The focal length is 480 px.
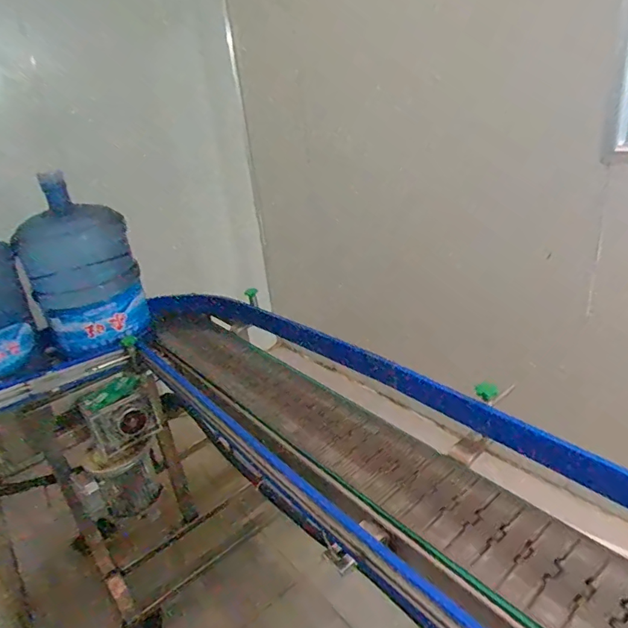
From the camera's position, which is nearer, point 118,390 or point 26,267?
point 26,267

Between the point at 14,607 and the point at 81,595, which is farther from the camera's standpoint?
the point at 81,595

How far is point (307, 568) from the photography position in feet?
4.893

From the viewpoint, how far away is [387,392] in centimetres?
236.5

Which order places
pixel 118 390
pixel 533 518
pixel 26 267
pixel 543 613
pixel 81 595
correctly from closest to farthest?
1. pixel 543 613
2. pixel 533 518
3. pixel 26 267
4. pixel 118 390
5. pixel 81 595

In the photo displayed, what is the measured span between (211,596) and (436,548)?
107.9 centimetres

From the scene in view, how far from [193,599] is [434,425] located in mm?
1127

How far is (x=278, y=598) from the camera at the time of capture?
145.1 centimetres

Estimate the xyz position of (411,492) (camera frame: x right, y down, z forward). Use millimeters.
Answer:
(156, 285, 760)

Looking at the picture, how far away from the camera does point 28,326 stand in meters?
1.215

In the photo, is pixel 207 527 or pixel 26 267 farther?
pixel 207 527

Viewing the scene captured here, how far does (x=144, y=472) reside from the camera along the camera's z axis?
122.6 centimetres

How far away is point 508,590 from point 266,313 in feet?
3.119

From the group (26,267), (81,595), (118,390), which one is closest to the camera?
(26,267)

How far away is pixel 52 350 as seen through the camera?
1.281 m

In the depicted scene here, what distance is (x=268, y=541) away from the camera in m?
1.560

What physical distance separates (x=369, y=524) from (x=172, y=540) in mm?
1098

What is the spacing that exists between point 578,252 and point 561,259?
0.046 m

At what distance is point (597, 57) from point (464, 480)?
100.5 centimetres

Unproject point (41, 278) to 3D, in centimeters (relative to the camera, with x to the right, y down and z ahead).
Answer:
(-66.0, -8.7, 115.5)

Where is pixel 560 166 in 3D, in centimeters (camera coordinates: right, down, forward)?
(62.4, -37.5, 121.1)

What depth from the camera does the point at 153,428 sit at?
4.027 feet

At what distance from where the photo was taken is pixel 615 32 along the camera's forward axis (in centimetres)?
105.5
